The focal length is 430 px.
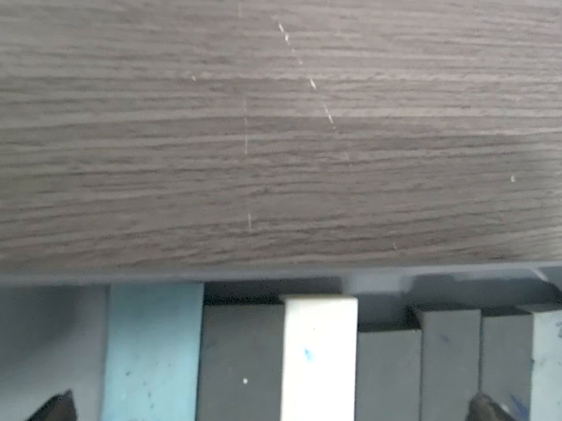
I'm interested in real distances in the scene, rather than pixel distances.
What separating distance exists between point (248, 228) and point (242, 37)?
0.181 ft

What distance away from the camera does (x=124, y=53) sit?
4.68 inches

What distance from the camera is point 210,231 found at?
0.432 feet

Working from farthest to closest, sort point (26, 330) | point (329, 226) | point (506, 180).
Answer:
point (506, 180)
point (329, 226)
point (26, 330)

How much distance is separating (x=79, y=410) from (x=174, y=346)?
1.25 inches

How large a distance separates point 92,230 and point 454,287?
123 mm

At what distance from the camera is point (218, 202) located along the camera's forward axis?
0.431 ft

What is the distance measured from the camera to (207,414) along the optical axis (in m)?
0.125

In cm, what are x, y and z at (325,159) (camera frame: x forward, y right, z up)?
(14.2, 1.5, 1.6)

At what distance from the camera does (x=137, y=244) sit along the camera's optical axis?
125 millimetres

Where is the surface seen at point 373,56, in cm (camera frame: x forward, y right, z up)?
(14.5, 3.2, 5.0)

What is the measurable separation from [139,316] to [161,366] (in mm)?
14

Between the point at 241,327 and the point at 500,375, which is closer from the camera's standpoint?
the point at 241,327

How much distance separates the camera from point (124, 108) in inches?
4.74

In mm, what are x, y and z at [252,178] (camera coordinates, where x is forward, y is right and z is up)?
(134, -9, 10)

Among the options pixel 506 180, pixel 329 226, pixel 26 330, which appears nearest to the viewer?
pixel 26 330

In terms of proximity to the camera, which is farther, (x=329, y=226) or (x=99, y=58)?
(x=329, y=226)

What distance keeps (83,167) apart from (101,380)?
0.178ft

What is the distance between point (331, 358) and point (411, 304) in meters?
0.037

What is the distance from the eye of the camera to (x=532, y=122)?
0.559 feet

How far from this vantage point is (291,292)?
0.139 meters

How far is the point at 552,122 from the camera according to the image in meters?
0.174

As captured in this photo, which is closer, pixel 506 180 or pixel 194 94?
pixel 194 94
